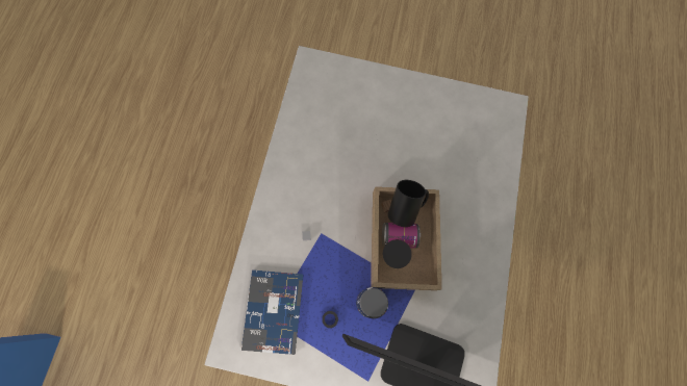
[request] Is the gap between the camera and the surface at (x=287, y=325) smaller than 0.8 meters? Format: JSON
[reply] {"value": false}
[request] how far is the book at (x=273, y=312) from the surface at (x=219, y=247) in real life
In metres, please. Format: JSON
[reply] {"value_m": 0.90}
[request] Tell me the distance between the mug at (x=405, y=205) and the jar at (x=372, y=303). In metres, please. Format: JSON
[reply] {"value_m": 0.29}
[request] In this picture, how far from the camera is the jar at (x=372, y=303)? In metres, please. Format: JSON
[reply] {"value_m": 1.27}
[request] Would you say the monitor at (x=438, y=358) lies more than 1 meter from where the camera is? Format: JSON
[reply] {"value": true}
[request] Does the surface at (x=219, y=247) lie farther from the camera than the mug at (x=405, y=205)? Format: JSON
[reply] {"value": true}
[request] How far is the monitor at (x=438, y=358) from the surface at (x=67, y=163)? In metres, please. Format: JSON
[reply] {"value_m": 1.96}
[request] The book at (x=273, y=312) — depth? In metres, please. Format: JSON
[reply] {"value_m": 1.34}
